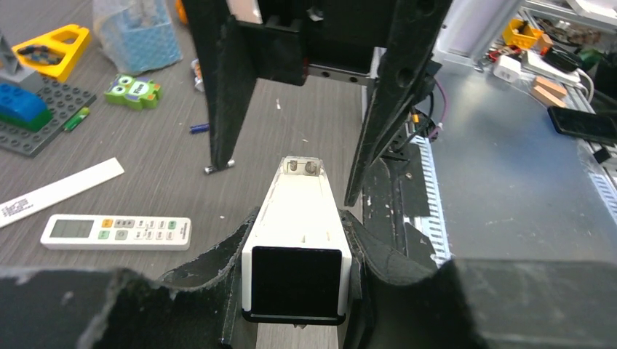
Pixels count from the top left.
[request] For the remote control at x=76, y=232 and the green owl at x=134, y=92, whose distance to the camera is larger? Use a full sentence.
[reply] Between the green owl at x=134, y=92 and the remote control at x=76, y=232, the one that lies farther from the camera is the green owl.
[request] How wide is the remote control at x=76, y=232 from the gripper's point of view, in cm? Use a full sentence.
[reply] The true width of the remote control at x=76, y=232 is 3.8 cm.
